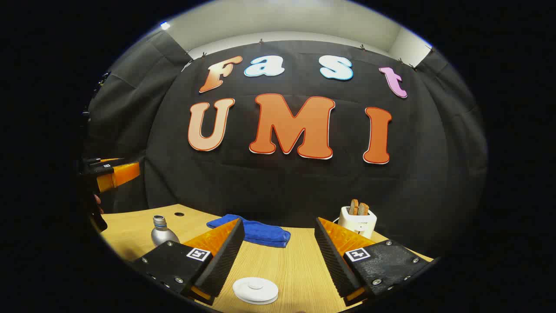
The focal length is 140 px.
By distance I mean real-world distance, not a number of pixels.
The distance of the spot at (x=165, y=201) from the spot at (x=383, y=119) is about 132.1 cm.
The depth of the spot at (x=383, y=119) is 49.6 cm.
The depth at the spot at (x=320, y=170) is 56.8 cm.
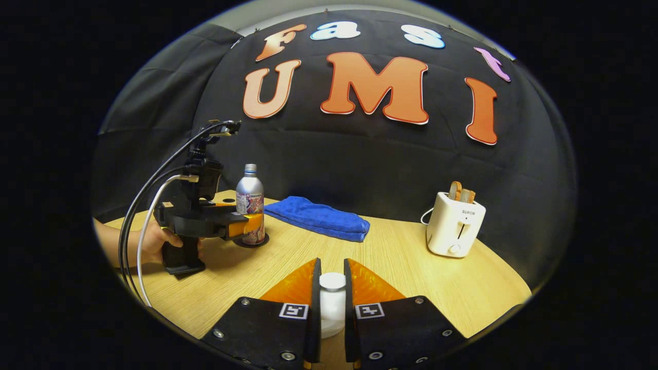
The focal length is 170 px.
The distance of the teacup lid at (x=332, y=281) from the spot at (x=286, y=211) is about 44.1 cm.
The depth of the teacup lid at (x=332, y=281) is 10.6 cm.
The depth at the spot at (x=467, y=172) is 41.7 cm.
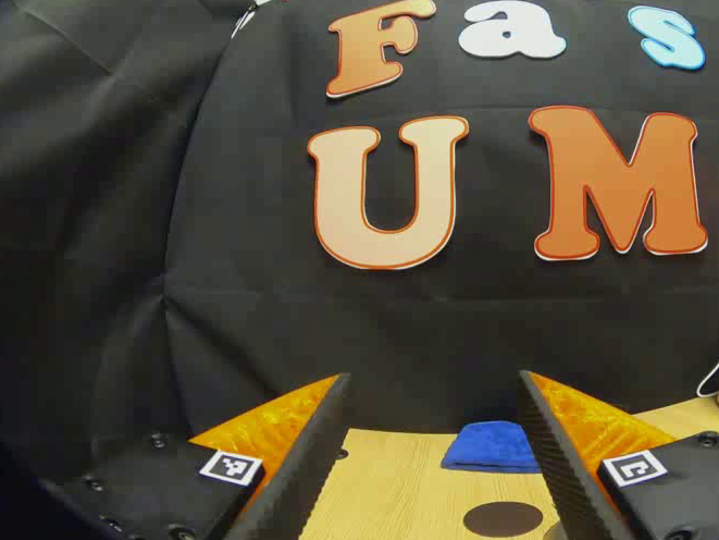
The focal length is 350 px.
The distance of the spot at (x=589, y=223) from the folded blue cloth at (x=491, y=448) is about 45.2 cm.
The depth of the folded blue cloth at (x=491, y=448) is 46.7 cm.
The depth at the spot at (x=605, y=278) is 47.4 cm.
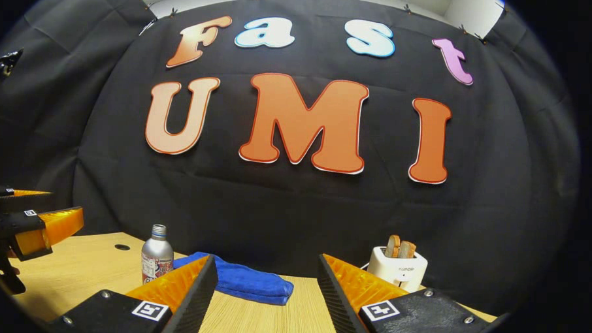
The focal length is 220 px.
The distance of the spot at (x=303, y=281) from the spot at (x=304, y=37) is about 96.6 cm.
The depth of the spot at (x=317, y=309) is 40.3 cm.
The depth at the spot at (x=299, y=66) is 62.8 cm.
